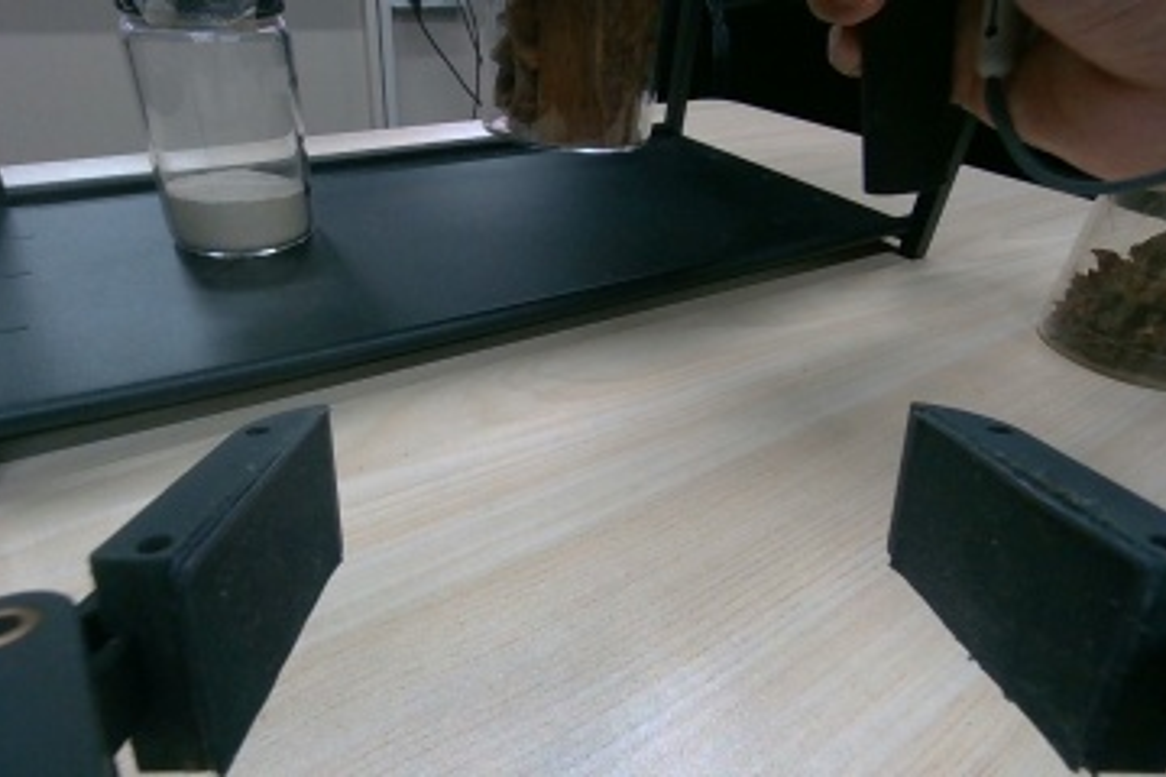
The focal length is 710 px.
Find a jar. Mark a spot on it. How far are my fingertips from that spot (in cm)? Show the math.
Where the fingertips would meet: pixel (615, 435), depth: about 11.4 cm
Jar: pixel (205, 46), depth: about 23.7 cm
Forward = object depth - fingertip depth = 23.7 - 11.4 = 12.3 cm
Right of the fingertips: about -12.8 cm
Down from the fingertips: about -12.4 cm
Straight-line distance = sqrt(forward^2 + right^2 + down^2) = sqrt(12.3^2 + (-12.8)^2 + (-12.4)^2) = 21.7 cm
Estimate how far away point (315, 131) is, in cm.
158.7
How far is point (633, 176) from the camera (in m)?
0.400
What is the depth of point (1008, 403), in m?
0.243
